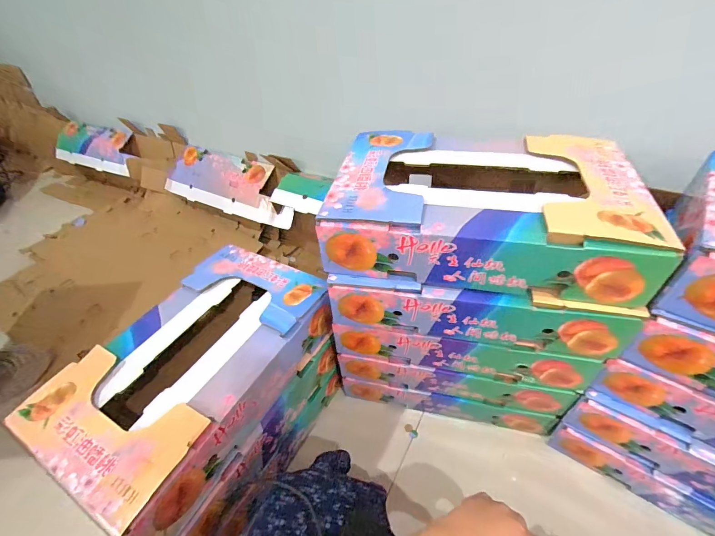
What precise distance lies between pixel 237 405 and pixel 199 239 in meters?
0.802

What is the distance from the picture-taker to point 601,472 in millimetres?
605

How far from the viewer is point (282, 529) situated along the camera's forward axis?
0.390 metres

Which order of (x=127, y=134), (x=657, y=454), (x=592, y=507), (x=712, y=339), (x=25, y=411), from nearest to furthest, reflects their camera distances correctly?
(x=712, y=339) → (x=25, y=411) → (x=657, y=454) → (x=592, y=507) → (x=127, y=134)

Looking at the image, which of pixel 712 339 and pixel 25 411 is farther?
pixel 25 411

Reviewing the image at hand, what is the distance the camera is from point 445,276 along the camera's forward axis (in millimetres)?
447

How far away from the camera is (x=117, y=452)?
1.317 feet

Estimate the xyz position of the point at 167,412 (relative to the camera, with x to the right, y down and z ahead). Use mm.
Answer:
(-234, 178, 427)

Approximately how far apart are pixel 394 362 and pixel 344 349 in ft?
0.295

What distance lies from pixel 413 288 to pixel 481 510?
0.273 m

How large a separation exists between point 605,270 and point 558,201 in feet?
0.303

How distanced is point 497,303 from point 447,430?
0.371 m

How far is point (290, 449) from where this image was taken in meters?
0.634

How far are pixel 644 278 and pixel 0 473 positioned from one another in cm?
113.6

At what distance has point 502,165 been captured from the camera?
0.502 meters

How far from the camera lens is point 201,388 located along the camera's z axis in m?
0.471

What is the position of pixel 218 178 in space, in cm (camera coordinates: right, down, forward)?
(-43.3, -28.0, 108.3)

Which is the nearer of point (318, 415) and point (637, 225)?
point (637, 225)

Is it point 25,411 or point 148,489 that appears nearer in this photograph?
point 148,489

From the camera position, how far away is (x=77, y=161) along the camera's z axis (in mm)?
1500

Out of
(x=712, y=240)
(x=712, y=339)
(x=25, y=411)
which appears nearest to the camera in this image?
(x=712, y=240)

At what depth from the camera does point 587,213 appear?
1.279ft

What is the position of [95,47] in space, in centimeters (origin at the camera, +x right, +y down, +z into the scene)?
(-86.7, -73.0, 115.2)
